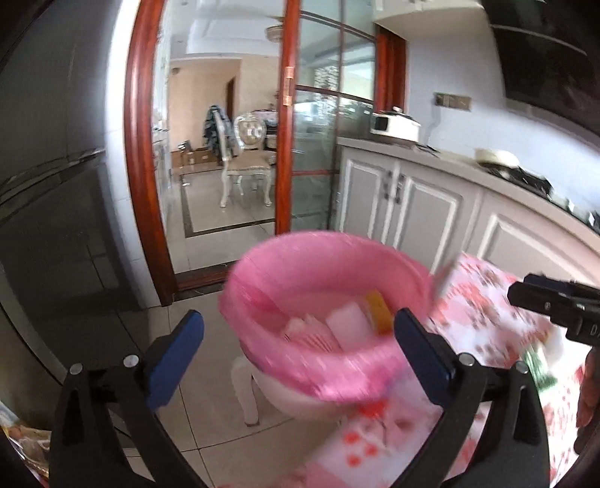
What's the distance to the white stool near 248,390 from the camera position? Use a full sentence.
The scene depth at the white stool near 248,390 is 0.459 m.
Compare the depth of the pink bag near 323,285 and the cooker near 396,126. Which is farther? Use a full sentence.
Comparing the cooker near 396,126 and the pink bag near 323,285, the more distant object is the cooker.
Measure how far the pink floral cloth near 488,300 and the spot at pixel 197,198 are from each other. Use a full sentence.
Between the pink floral cloth near 488,300 and the spot at pixel 197,198, the distance is 2.957 m.
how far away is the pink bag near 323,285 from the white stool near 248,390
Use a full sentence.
The estimated distance from the pink bag near 323,285 to the white stool near 248,390 is 0.326 m.
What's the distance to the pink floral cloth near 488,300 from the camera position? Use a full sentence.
Measured from the camera, the pink floral cloth near 488,300 is 0.323 m away.
